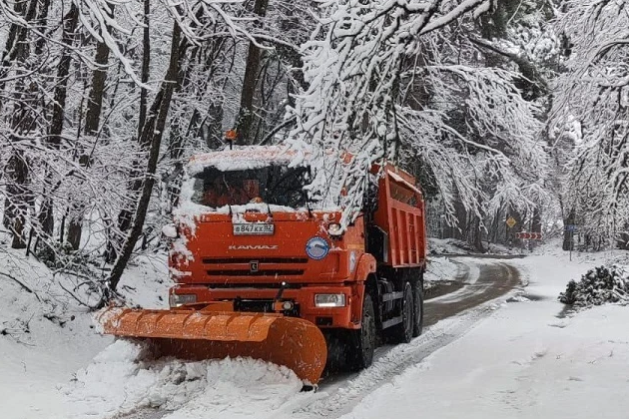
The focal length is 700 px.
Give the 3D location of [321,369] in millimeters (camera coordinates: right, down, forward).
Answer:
(80, 1641, 7144)

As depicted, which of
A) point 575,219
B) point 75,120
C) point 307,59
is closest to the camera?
point 307,59

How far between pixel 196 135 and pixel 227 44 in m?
2.48

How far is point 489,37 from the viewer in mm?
6647

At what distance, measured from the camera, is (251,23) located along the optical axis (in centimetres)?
1333

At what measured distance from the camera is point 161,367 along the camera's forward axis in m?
7.43

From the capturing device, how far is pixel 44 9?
415 inches

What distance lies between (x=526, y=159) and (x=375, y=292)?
29.5 feet

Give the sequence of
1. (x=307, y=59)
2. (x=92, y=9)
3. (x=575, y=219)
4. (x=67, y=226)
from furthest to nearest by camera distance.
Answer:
(x=575, y=219)
(x=67, y=226)
(x=92, y=9)
(x=307, y=59)

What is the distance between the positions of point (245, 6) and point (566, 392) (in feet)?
34.8

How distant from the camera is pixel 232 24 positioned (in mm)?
7868

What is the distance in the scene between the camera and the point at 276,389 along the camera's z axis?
701 centimetres

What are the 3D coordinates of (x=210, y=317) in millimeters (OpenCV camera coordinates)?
(-1017, 1063, 6924)

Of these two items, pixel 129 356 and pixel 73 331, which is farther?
pixel 73 331

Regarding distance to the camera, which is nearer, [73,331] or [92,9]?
[92,9]

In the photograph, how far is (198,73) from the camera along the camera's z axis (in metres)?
16.3

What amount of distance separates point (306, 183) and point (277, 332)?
1.73m

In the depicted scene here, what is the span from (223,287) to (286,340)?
3.58 feet

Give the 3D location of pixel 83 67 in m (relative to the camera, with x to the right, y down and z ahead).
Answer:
(-3.27, -2.02, 10.18)

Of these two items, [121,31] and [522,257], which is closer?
[121,31]

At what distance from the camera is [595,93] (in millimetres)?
7059

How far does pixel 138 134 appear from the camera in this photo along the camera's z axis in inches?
513

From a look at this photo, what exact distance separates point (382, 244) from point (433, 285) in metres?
15.3
